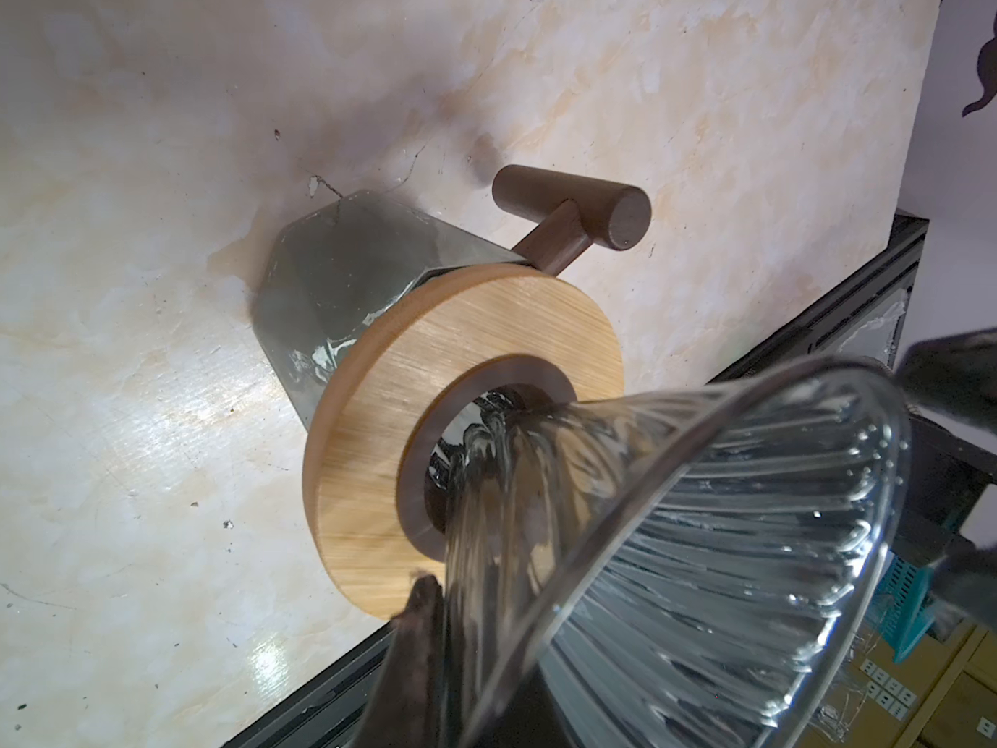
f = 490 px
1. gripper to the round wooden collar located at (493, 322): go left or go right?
right
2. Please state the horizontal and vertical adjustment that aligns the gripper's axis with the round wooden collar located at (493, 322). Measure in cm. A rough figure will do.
1 centimetre right; 4 centimetres up
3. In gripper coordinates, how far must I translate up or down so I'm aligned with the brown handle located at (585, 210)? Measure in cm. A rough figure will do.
5 centimetres up
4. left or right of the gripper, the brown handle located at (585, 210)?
right
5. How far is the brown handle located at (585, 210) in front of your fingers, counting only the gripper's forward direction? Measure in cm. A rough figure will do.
roughly 9 centimetres
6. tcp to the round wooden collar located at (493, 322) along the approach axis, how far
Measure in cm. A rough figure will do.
roughly 5 centimetres
